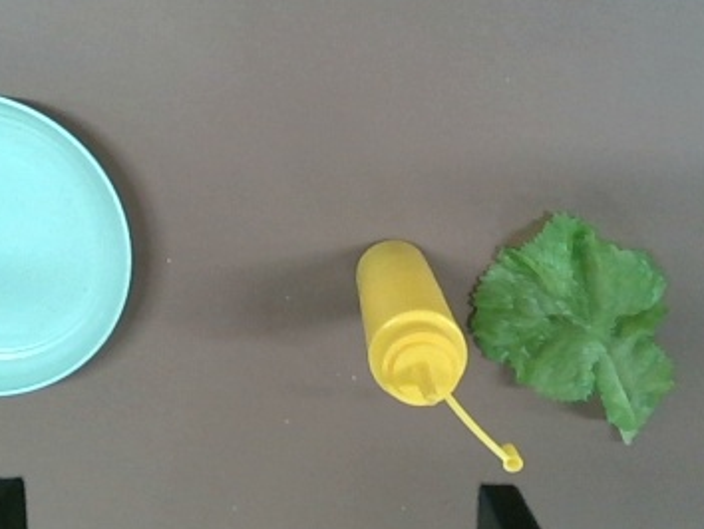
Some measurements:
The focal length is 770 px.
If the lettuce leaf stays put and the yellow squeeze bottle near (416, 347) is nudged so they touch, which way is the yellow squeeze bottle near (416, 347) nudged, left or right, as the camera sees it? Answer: right
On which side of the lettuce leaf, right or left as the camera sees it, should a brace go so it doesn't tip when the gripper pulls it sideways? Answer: left
